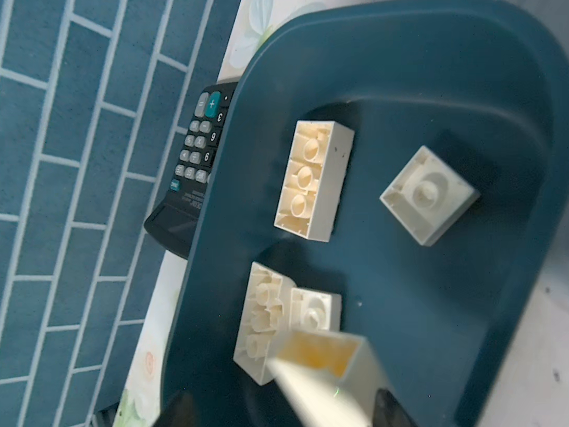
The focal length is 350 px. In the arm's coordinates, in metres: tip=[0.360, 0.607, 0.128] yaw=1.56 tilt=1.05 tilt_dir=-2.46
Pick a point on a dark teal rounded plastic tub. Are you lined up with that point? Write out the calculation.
Dark teal rounded plastic tub: at (450, 73)
Where the gripper would land, going straight down: (434, 368)
Error right in the picture ≈ 0.031 m
Error up in the picture ≈ 0.114 m
Picture right, in the arm's axes = (cos(yaw), sin(yaw)) = (cos(1.56), sin(1.56)) = (0.011, 1.000)
Picture up, in the arm's axes = (-sin(yaw), cos(yaw)) = (-1.000, 0.011)
Move = error right · picture right + error up · picture up = 0.031 · (0.011, 1.000) + 0.114 · (-1.000, 0.011) = (-0.114, 0.032) m
Goal = tip + move = (0.360, 0.607) + (-0.114, 0.032) = (0.246, 0.639) m
Distance to move = √((-0.114)² + 0.032²) = 0.118 m
Lined up (within 0.02 m)? 0.118 ≥ 0.02, so no
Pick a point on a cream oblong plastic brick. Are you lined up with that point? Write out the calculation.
Cream oblong plastic brick: at (321, 140)
Where the gripper would land, going straight down: (434, 368)
Error right in the picture ≈ -0.043 m
Error up in the picture ≈ 0.112 m
Picture right, in the arm's axes = (cos(yaw), sin(yaw)) = (cos(1.56), sin(1.56)) = (0.011, 1.000)
Picture up, in the arm's axes = (-sin(yaw), cos(yaw)) = (-1.000, 0.011)
Move = error right · picture right + error up · picture up = -0.043 · (0.011, 1.000) + 0.112 · (-1.000, 0.011) = (-0.112, -0.042) m
Goal = tip + move = (0.360, 0.607) + (-0.112, -0.042) = (0.248, 0.565) m
Distance to move = √((-0.112)² + (-0.042)²) = 0.120 m
Lined up (within 0.02 m)? 0.120 ≥ 0.02, so no
